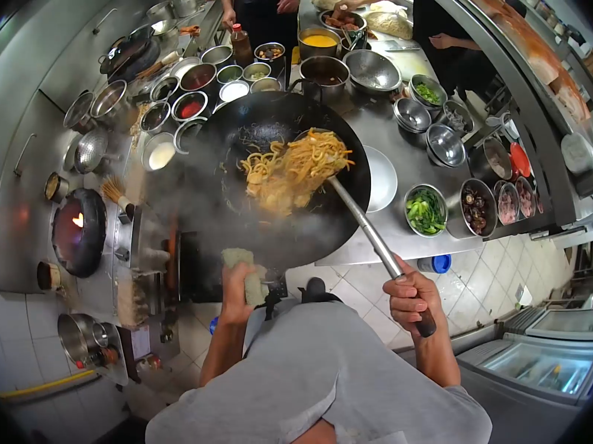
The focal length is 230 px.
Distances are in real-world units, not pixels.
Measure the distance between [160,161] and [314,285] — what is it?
1117 mm

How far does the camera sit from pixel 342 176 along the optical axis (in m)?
0.56

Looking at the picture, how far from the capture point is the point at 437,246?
2.119ft

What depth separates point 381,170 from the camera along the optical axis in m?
0.68

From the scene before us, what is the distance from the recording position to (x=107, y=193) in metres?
0.72

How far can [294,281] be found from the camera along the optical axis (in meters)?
1.38

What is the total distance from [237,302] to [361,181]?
39.5cm

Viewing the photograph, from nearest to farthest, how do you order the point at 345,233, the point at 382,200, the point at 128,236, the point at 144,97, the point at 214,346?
the point at 214,346
the point at 345,233
the point at 382,200
the point at 128,236
the point at 144,97

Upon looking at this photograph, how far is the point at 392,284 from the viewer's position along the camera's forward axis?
1.047 ft

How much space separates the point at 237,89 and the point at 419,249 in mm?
903

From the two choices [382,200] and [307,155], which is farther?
[382,200]

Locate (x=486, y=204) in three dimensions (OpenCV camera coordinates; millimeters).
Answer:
(661, -51, 587)

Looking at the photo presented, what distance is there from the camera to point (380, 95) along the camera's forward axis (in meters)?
0.73

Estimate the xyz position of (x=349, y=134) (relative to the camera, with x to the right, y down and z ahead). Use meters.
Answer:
(0.140, -0.228, 0.554)

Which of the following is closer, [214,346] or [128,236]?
[214,346]

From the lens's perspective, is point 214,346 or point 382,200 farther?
point 382,200

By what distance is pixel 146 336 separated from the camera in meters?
1.03

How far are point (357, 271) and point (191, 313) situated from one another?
1161mm

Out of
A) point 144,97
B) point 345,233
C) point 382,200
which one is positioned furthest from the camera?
point 144,97

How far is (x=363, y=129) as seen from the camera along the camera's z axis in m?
0.74

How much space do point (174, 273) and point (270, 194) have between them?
103.7 cm

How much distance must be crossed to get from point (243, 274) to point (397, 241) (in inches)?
19.31

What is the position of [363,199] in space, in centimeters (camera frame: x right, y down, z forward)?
(16.1, -5.4, 52.7)
